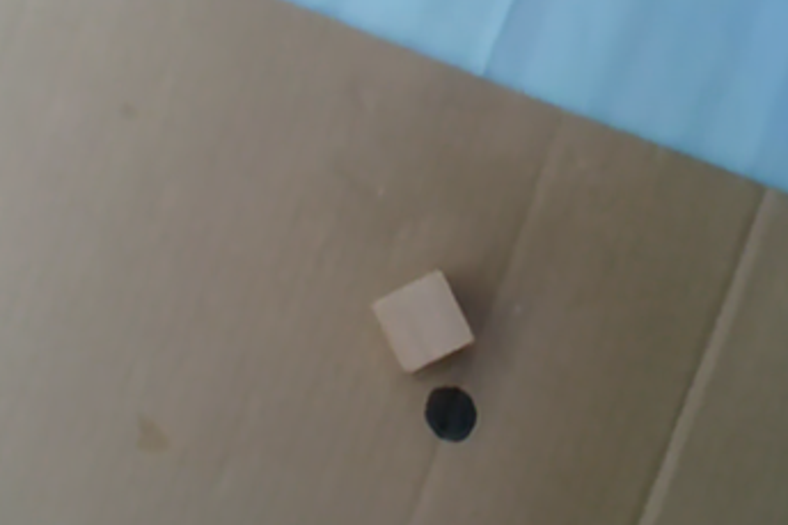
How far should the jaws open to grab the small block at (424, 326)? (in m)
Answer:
Best guess: 0.029 m.
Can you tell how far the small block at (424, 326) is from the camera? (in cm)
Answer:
About 38.5 cm.
